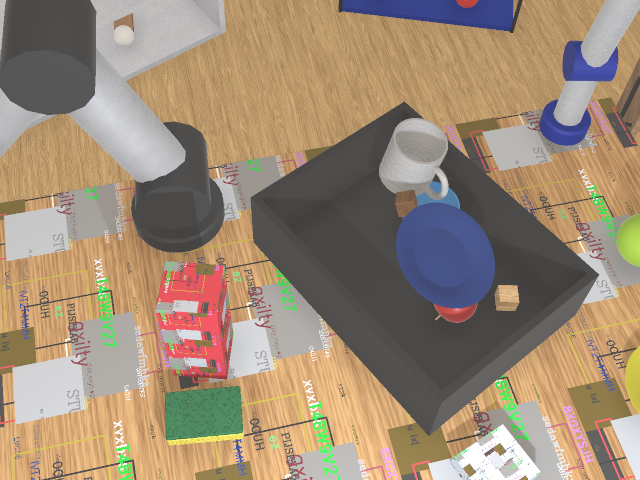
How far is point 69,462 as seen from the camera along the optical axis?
1139mm

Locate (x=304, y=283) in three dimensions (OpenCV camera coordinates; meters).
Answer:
(-0.023, 0.063, 1.246)

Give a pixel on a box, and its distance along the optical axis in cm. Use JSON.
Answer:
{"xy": [195, 319], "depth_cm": 105.9}

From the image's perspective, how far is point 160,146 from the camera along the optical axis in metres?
1.173

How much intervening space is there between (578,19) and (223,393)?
188.4cm

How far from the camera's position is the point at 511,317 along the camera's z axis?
1.272m

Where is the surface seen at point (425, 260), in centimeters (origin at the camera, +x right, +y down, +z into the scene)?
(14.7, 2.9, 119.2)

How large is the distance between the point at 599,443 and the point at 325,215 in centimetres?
52.6

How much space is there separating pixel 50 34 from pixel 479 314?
0.710 meters

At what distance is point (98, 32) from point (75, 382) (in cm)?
151.9

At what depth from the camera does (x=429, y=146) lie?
1.285 m

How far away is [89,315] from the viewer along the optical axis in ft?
4.127

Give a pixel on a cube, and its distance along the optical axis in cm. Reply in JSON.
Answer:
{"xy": [506, 298], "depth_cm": 125.7}

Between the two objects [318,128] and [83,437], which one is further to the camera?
[318,128]

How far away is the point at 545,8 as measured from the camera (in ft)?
8.508

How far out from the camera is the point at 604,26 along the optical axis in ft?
4.033

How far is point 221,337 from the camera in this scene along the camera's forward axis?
1.108 meters

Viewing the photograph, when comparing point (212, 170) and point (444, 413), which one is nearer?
point (444, 413)

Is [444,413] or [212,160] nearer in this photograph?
[444,413]
